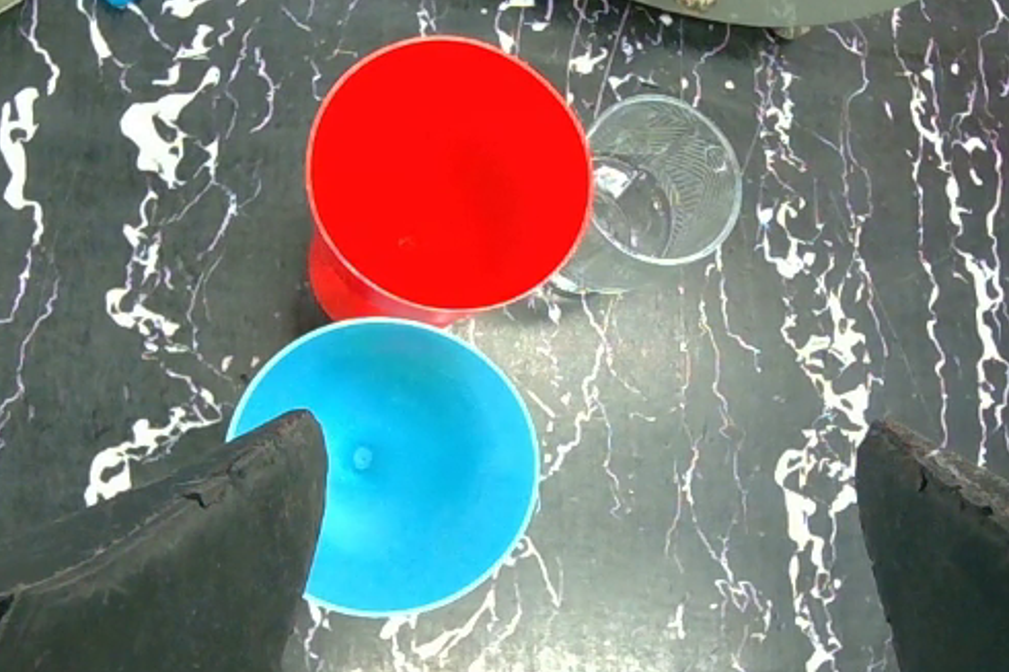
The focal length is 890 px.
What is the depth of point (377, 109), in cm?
27.0
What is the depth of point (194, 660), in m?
0.10
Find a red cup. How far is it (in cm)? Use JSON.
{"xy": [446, 157], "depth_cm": 30.9}
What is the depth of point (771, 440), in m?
0.47
